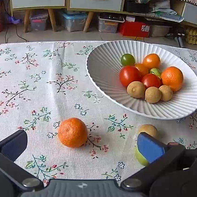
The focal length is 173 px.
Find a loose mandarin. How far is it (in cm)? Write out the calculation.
Pixel: (72, 132)
Opposite edges: (72, 117), (72, 148)
Size in pixels = 148 - 117 = 31 px
Physical size ≈ 3.7 cm
Depth = focal length · physical size / size in pixels = 173 · 3.7 / 31 = 20.6 cm
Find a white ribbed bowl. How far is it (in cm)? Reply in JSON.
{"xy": [106, 64], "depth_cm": 30.4}
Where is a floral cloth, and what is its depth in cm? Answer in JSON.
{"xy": [18, 85], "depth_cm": 28.6}
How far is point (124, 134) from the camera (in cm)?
23.0
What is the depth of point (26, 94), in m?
0.27
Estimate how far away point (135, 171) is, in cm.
18.9
